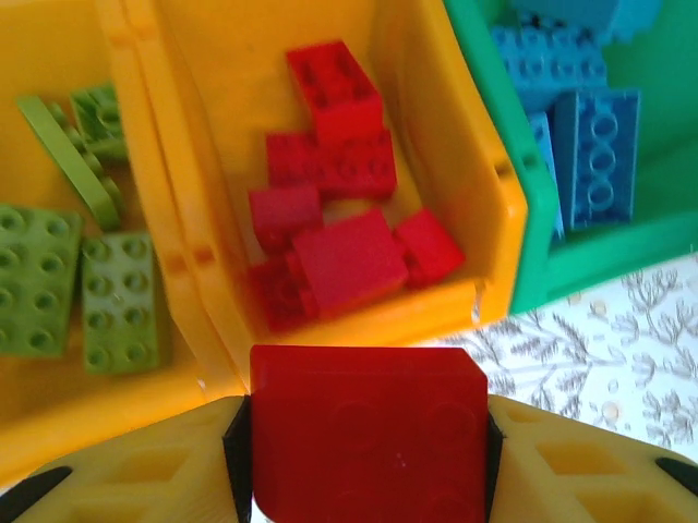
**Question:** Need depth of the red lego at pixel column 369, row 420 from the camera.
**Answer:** 0.08 m

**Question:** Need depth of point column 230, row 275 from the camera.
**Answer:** 0.15 m

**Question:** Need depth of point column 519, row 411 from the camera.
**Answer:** 0.08 m

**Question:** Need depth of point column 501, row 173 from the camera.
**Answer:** 0.16 m

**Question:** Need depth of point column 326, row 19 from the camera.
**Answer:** 0.21 m

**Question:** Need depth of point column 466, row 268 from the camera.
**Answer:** 0.19 m

